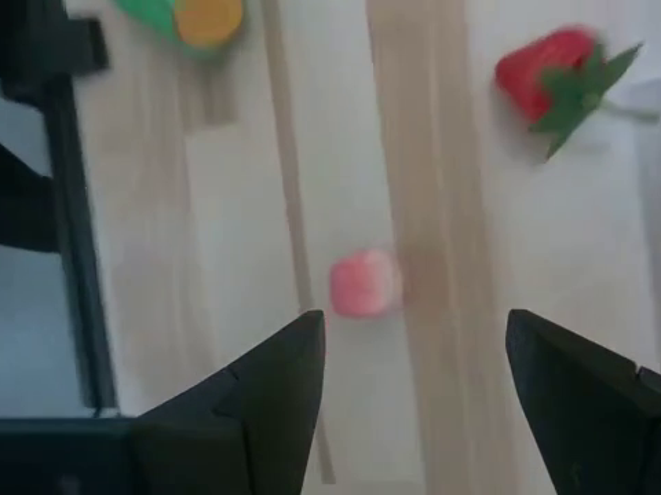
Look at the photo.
Does the red strawberry at (563, 48) lie closer than 5 cm to the tips of the claw? Answer yes or no. -> No
